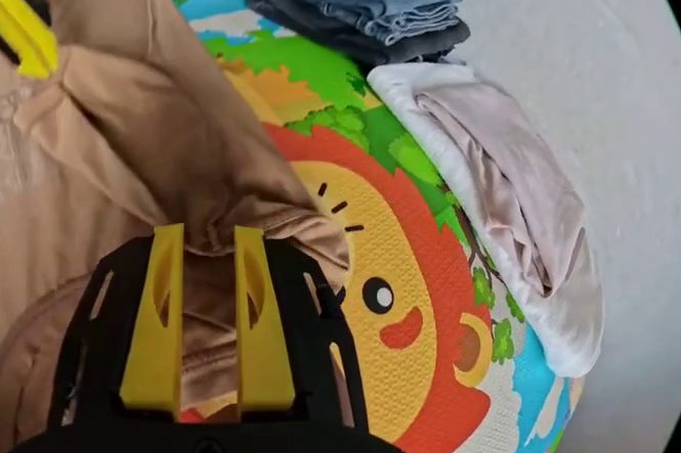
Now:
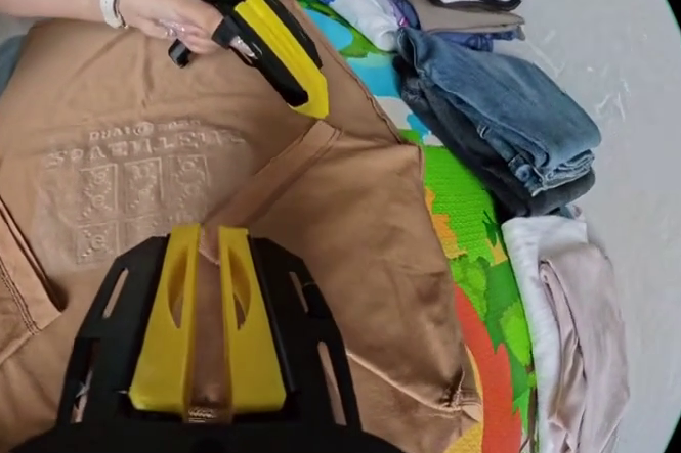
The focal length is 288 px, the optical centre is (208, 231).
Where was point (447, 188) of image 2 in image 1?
[301, 63]
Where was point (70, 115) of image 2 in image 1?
out of view
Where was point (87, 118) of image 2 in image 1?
out of view
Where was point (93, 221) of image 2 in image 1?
out of view
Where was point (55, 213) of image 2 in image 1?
out of view
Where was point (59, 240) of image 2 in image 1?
out of view
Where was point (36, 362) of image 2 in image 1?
out of view
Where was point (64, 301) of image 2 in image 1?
out of view
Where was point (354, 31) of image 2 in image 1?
out of view
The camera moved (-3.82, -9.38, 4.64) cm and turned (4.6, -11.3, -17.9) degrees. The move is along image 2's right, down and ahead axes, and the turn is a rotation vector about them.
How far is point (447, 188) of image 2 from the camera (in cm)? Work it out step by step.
In image 1: (301, 63)
Lens distortion: too large to triangulate
Depth by eye ≈ 28.6 cm
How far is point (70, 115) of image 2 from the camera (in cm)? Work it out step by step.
In image 1: out of view, so can't triangulate
Depth by eye ≈ 33.7 cm
